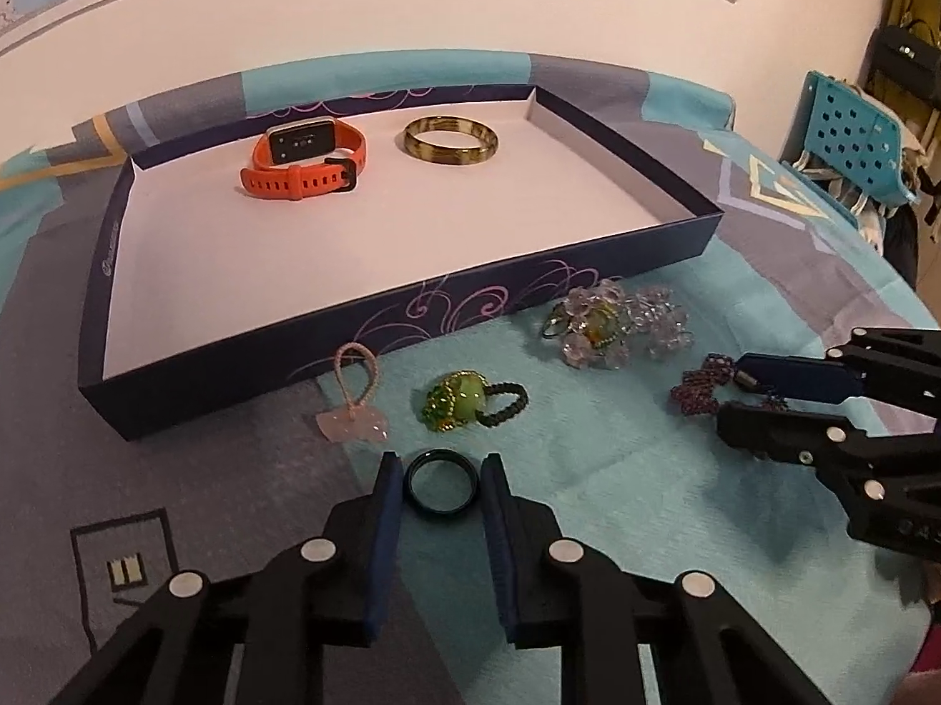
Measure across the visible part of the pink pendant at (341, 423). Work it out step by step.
Actual size ≈ 2.3 cm
Edge pixels: (317, 424), (387, 423)
Size in the image = √((387 - 317)² + (424 - 423)²) = 70 px
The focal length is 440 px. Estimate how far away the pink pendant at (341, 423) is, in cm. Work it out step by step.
Distance = focal length · actual size / size in the image = 440 · 2.3 / 70 = 14.5 cm
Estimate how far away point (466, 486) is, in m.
0.128
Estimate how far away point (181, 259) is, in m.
0.178
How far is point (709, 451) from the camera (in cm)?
13.9
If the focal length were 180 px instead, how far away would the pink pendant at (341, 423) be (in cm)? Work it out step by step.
Distance = focal length · actual size / size in the image = 180 · 2.3 / 70 = 5.9 cm
